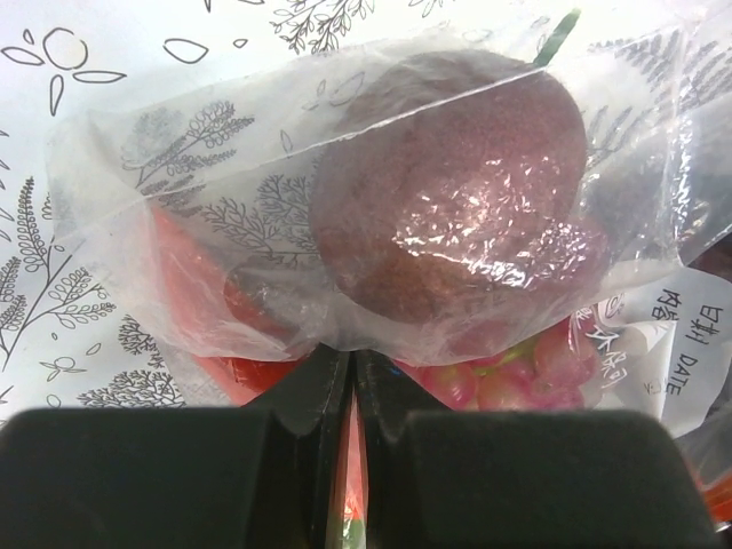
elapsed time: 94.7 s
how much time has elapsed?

94.7 s have elapsed.

Depth to the dark red-purple round fruit seen at column 445, row 195, please.

4.1 inches.

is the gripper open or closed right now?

it looks closed, with the two fingers nearly touching.

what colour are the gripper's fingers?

the gripper's fingers are black.

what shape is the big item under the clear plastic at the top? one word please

round

At what distance from the camera does the surface at column 415, row 324 appear?

4.5 inches.

